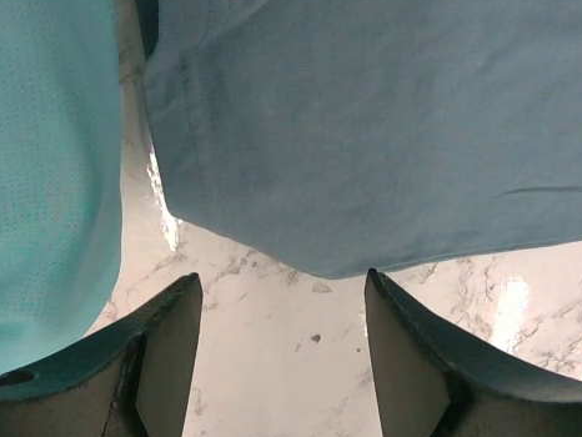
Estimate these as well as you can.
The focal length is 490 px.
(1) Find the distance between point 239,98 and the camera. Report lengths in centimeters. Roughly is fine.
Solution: I'd say 20 centimeters.
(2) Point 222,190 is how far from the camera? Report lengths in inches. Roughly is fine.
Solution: Somewhere near 8 inches.
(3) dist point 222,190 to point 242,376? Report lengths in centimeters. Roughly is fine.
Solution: 12 centimeters or so.
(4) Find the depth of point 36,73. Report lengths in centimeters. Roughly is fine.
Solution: Looks like 11 centimeters.
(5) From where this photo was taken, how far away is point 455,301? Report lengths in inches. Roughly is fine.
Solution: Roughly 11 inches from the viewpoint.
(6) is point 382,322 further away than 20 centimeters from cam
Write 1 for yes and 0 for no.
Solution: 0
